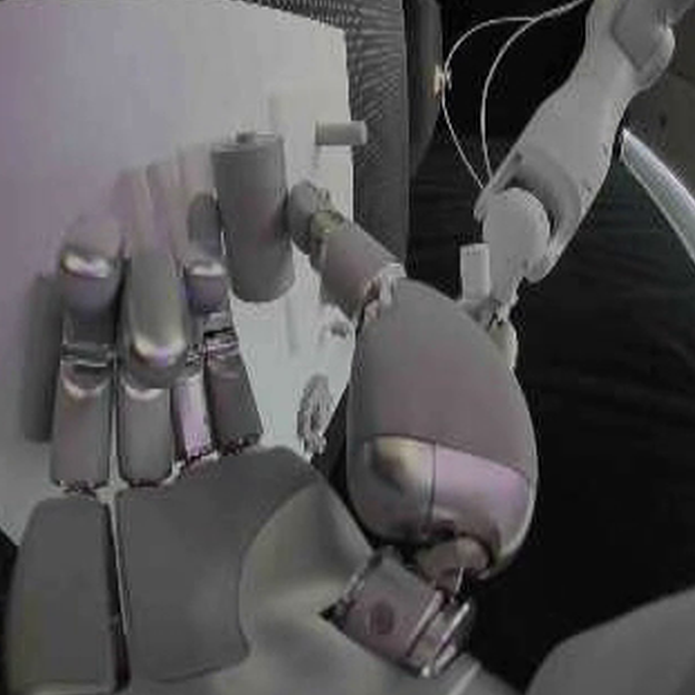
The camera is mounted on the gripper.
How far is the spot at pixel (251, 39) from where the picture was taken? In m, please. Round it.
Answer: 0.13 m
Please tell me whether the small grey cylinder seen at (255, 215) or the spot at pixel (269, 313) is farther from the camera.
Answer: The spot at pixel (269, 313)
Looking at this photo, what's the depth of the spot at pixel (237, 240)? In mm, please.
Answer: 121 mm
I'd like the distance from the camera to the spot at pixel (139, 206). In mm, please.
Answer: 97 mm
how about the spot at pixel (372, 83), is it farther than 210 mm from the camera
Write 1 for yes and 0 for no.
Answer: 1
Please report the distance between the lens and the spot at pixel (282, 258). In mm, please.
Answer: 134 mm
